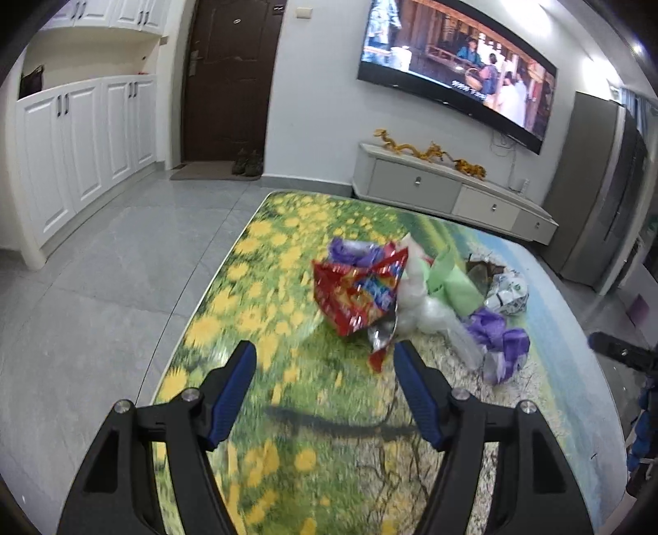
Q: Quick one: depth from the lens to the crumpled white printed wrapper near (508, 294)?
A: Maybe 0.249 metres.
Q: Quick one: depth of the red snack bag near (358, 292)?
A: Maybe 0.199 metres.
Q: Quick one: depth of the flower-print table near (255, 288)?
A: Maybe 0.246 metres.
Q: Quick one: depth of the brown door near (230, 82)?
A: Maybe 1.586 metres.
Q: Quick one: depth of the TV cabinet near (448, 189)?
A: Maybe 1.366 metres.
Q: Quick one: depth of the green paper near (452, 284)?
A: Maybe 0.223 metres.
